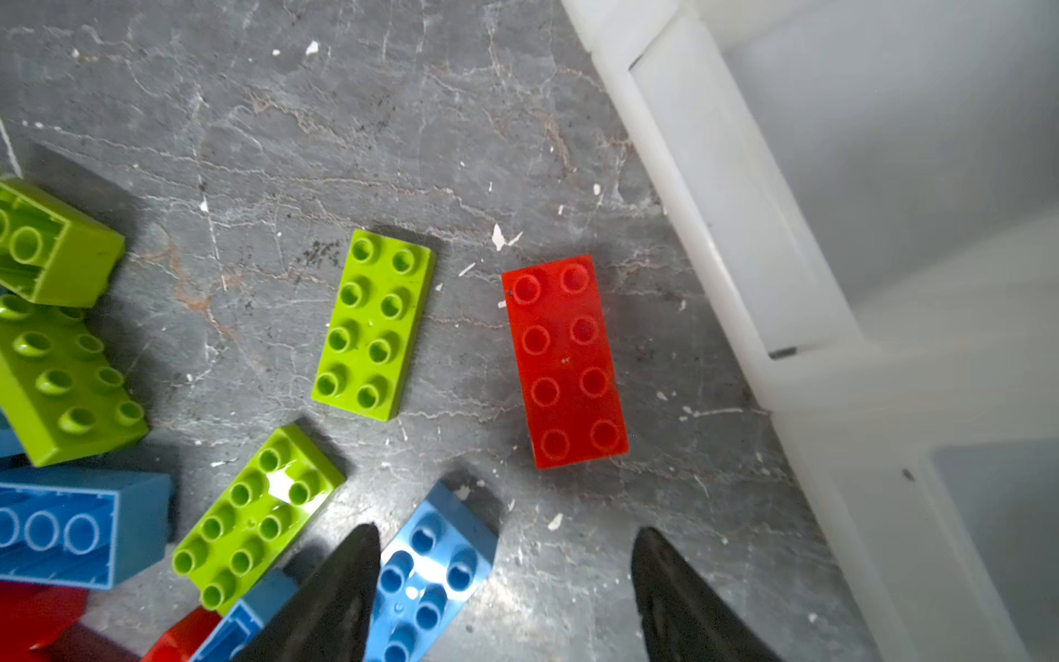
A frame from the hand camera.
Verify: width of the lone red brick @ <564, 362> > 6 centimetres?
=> No.
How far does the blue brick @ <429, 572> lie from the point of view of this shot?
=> It's 12.5 centimetres away.
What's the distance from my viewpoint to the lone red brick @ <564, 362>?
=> 12.2 centimetres from the camera.
